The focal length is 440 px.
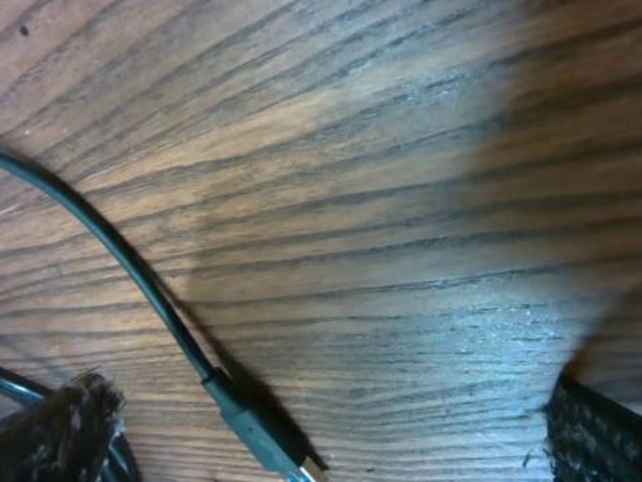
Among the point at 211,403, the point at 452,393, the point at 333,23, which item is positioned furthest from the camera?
the point at 211,403

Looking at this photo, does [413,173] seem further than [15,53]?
No

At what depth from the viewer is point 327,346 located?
11.1 cm

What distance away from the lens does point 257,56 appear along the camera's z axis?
3.30 inches

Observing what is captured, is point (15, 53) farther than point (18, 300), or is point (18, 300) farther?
point (18, 300)

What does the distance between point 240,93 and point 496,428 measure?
0.315 feet

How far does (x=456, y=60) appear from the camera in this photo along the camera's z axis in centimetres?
7.2

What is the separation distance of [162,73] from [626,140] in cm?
8.8

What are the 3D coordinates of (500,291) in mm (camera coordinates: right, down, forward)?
(36, 10, 88)

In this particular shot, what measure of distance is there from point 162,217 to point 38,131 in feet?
0.125

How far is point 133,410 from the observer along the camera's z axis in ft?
0.518

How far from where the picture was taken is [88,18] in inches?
3.66

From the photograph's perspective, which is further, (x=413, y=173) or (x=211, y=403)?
(x=211, y=403)

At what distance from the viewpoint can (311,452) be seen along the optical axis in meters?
0.133

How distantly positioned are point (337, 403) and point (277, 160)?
0.068 meters

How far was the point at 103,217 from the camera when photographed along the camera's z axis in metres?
0.119

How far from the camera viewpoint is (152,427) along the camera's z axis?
15.8 centimetres

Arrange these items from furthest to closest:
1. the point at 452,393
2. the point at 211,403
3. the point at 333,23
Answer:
the point at 211,403 → the point at 452,393 → the point at 333,23

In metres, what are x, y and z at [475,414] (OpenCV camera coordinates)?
(0.037, 0.042, 0.104)

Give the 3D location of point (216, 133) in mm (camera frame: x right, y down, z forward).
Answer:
(-22, -23, 95)

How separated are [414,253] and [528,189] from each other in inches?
1.00

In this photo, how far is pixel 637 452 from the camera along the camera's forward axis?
0.220 ft

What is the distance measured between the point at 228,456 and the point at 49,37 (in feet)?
0.432
